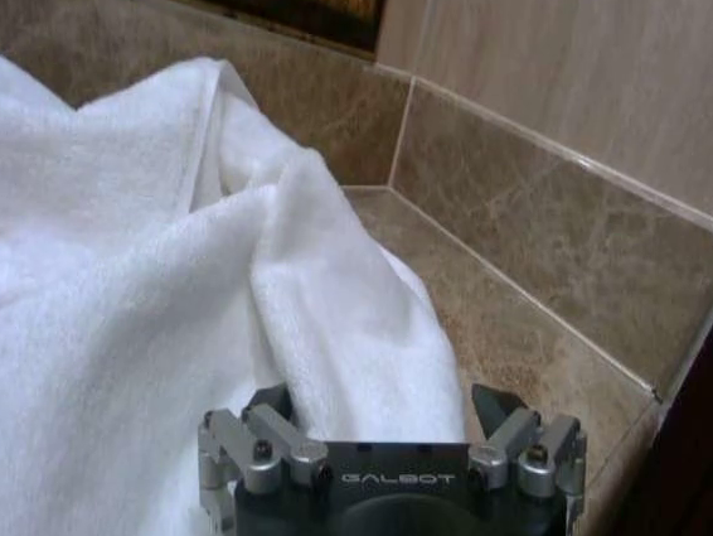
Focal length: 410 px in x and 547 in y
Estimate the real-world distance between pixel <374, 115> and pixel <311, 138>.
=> 8.6 centimetres
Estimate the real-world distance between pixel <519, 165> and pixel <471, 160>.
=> 5.5 centimetres
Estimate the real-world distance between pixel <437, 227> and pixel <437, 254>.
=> 6.3 centimetres
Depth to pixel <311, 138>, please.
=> 43.0 centimetres
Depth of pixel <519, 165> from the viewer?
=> 40.0 centimetres
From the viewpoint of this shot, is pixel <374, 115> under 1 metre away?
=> yep
